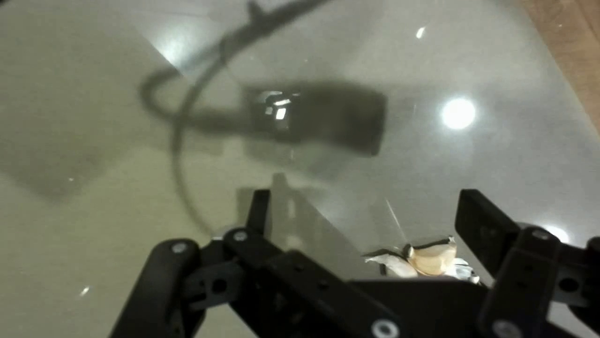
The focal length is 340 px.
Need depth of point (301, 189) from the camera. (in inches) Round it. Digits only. 9
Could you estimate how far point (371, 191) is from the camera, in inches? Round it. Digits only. 9
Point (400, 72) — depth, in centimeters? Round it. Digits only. 20
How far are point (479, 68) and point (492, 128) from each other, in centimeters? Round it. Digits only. 4
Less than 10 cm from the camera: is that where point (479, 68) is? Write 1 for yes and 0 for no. 0
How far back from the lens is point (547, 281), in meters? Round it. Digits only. 0.09
